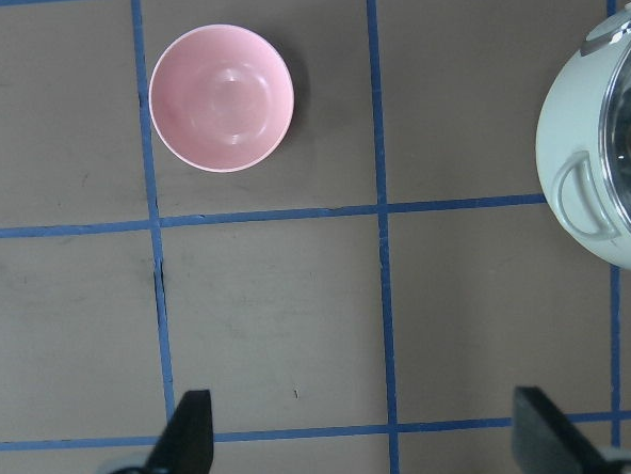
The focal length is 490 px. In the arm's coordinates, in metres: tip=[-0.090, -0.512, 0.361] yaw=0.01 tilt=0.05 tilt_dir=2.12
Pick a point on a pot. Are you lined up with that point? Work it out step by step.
Pot: pixel (598, 124)
Where the gripper would land: (341, 255)
Gap right in the image ≈ 0.196 m
Gap up in the image ≈ 0.116 m
Image right, in the arm's axes = (cos(yaw), sin(yaw)) = (cos(0.01), sin(0.01)) = (1.000, 0.010)
Image up, in the arm's axes = (-sin(yaw), cos(yaw)) = (-0.010, 1.000)
Move = gap right · image right + gap up · image up = 0.196 · (1.000, 0.010) + 0.116 · (-0.010, 1.000) = (0.195, 0.118) m
Goal = tip + move = (-0.090, -0.512) + (0.195, 0.118) = (0.105, -0.394) m
Distance to move = √(0.195² + 0.118²) = 0.228 m
Lined up (within 0.02 m)? 0.228 ≥ 0.02, so no
